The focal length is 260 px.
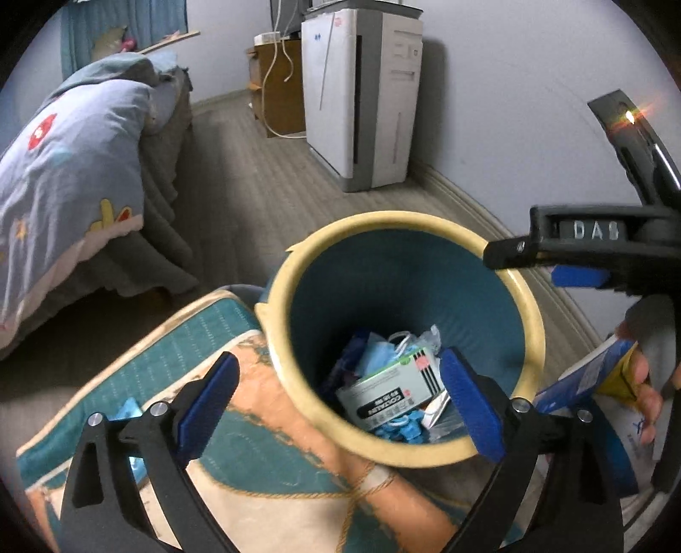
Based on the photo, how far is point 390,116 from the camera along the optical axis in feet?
2.060

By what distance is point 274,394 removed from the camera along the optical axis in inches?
7.54

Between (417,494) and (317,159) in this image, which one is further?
(317,159)

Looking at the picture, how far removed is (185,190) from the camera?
0.834 m

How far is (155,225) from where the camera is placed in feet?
1.275

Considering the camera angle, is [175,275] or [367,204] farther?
[367,204]

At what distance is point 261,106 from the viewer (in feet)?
3.388

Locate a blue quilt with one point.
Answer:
(64, 169)

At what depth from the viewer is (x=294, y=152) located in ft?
3.265

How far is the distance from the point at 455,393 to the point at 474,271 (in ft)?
0.747

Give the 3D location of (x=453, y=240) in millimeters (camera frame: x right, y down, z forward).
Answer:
(131, -47, 283)

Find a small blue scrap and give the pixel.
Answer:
(127, 410)

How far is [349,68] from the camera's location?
1.596ft

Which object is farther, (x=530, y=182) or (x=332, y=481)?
(x=530, y=182)

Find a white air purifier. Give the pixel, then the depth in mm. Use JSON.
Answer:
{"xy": [357, 98], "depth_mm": 560}

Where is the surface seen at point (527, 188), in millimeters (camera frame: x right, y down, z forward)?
(444, -220, 476)

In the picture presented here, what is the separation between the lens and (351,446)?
5.70 inches

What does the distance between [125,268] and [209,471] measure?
0.386 meters

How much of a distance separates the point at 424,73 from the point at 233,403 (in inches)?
35.62

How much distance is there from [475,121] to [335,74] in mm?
389

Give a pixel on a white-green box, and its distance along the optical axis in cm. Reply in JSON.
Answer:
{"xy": [393, 389], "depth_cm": 30.8}
